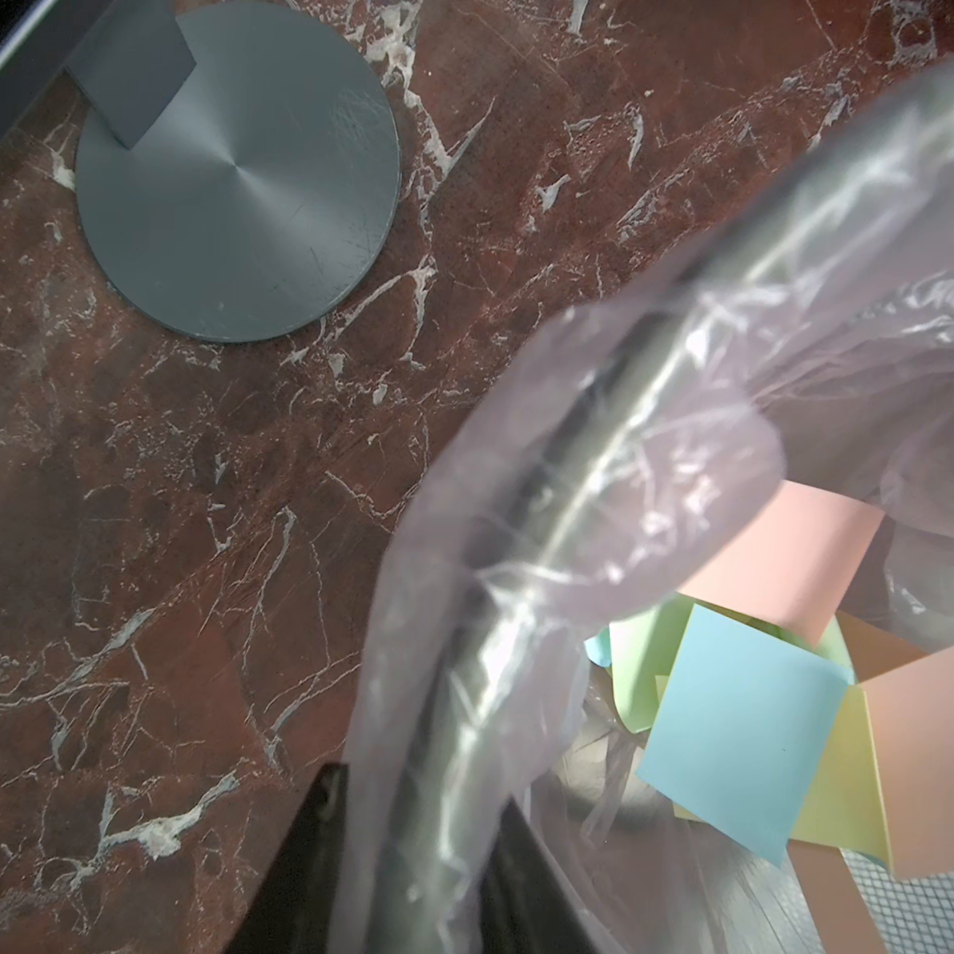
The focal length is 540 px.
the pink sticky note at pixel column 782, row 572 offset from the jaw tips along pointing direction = 10.1 centimeters.
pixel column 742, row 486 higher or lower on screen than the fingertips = Higher.
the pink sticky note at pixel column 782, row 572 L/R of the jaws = Right.
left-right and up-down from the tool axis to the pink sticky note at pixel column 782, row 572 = Right 14.1 centimeters / down 3.2 centimeters.
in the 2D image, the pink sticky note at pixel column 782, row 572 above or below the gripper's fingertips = Above.
